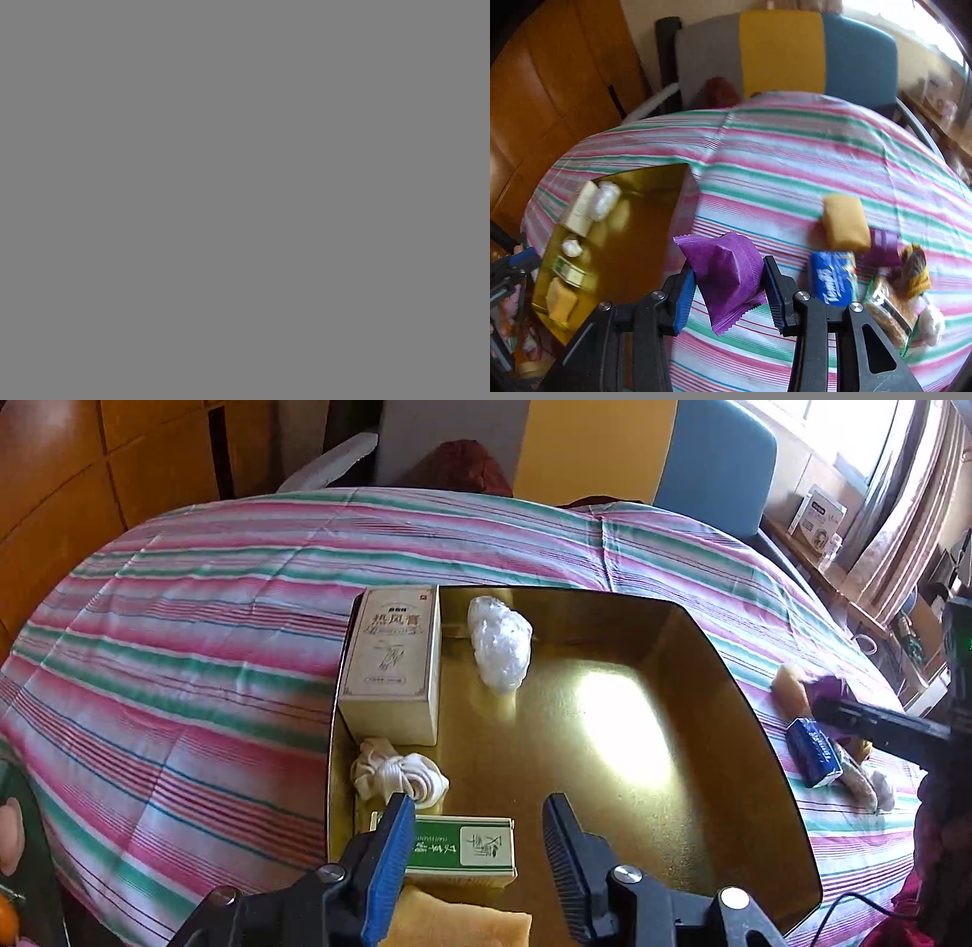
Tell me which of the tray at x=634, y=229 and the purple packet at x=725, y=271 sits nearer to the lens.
The purple packet
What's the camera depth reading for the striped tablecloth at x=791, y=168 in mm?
286 mm
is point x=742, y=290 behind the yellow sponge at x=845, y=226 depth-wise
No
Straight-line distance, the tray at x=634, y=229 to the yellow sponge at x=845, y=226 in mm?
292 mm
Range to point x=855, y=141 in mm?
281 mm
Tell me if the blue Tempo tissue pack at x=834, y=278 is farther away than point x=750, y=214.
No
